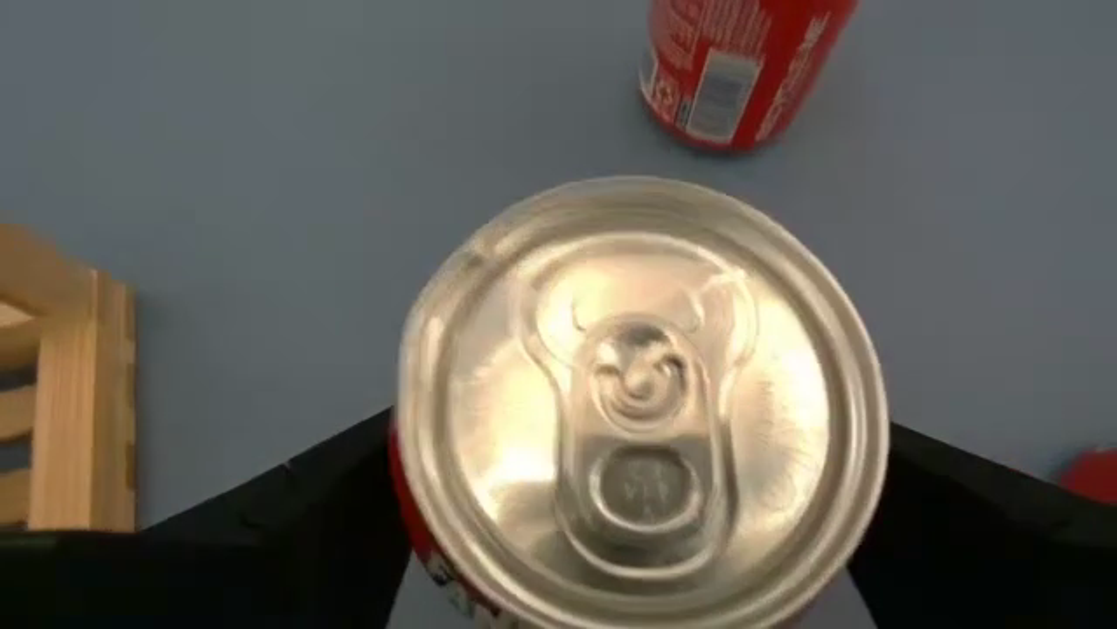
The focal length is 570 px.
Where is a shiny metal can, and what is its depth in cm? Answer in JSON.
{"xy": [641, 434], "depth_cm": 7.1}
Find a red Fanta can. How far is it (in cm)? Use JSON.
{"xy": [739, 51], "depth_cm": 17.9}
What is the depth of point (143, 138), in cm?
24.8
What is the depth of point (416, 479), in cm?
6.7
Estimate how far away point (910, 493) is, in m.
0.077
